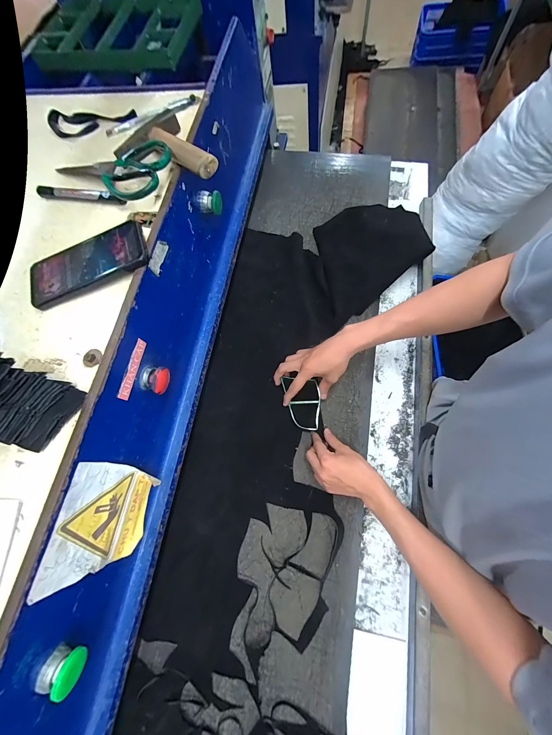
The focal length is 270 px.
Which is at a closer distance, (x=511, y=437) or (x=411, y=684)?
(x=511, y=437)

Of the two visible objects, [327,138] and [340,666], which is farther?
[327,138]

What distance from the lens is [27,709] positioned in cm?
27.2

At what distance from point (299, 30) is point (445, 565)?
162.3 centimetres

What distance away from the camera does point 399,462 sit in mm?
546

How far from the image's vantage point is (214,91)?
0.46m

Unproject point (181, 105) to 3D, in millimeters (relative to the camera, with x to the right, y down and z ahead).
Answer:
(-155, -428, 447)

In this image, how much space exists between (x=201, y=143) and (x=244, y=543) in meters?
0.70

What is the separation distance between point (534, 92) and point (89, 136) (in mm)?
1447

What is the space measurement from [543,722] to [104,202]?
74.1cm

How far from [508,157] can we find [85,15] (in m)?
1.43

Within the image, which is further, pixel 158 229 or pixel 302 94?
pixel 302 94

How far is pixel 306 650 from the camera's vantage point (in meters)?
0.45

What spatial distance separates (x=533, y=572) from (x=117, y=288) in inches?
20.73

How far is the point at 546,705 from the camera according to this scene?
0.23 metres

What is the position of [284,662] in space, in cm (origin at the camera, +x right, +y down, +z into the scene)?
(1.3, 47.8, 44.1)

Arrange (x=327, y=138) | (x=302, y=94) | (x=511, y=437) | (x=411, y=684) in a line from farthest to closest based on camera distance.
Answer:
(x=327, y=138) > (x=302, y=94) > (x=411, y=684) > (x=511, y=437)

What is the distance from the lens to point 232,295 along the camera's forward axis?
2.199 ft

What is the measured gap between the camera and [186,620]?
46.1cm

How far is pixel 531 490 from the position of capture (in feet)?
0.78

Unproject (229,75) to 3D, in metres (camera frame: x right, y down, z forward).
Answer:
(-0.087, -0.539, 0.504)

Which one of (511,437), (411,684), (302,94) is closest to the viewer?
(511,437)

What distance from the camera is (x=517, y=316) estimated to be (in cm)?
32.5
